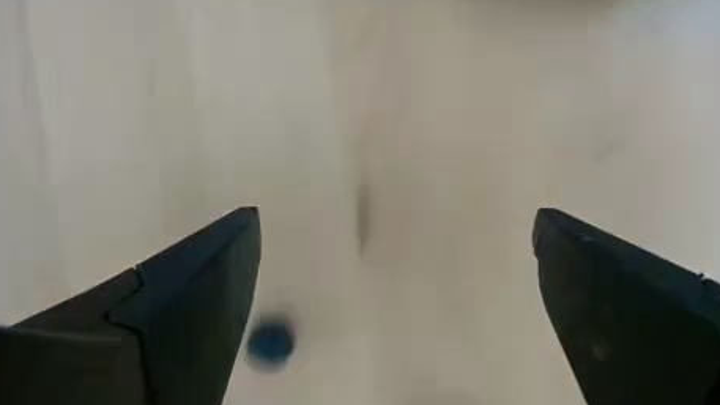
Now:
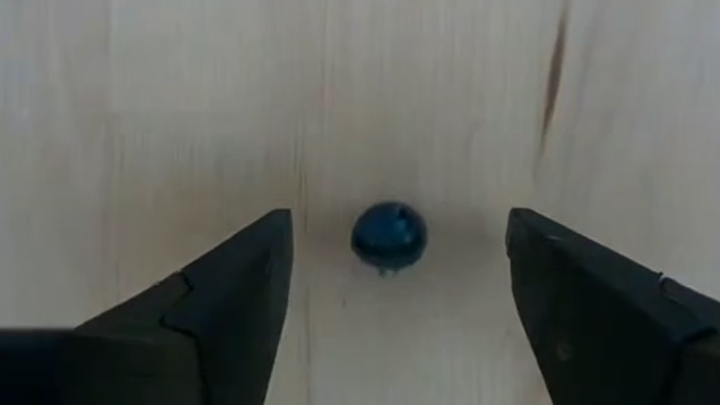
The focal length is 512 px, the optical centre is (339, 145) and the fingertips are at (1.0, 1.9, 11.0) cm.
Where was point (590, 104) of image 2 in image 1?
[393, 228]
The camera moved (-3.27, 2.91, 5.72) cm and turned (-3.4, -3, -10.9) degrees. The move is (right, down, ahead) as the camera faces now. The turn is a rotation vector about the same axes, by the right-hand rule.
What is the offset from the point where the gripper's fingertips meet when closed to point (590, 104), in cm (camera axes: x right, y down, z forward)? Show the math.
In image 1: (393, 228)
Lens distortion: small
Without the rotation = (393, 228) rotated by (3.4, 3, 10.9) degrees = (406, 209)
Disparity in x = 406 − 590 = -184 px
Pixels from centre = 406 − 339 = 67 px
Depth = (focal length × move right − pixels from centre × move ahead) / disparity = (512 × (-3.27) − 67 × 5.72) / (-184) = (-1674.24 − 383.24) / (-184) = -2057.48 / (-184) = 11.2 cm
Right of the camera = (x − centre x) × depth / focal length = (590 − 339) × 11.2 / 512 = 5.5 cm
Down from the camera = (y − centre y) × depth / focal length = (104 − 145) × 11.2 / 512 = -0.9 cm
From the fingertips = (right, down, depth) − fingertips = (5.5, -0.9, 11.2) − (1.0, 1.9, 11.0) = (4.5, -2.8, 0.2) cm
Between the fingers? no
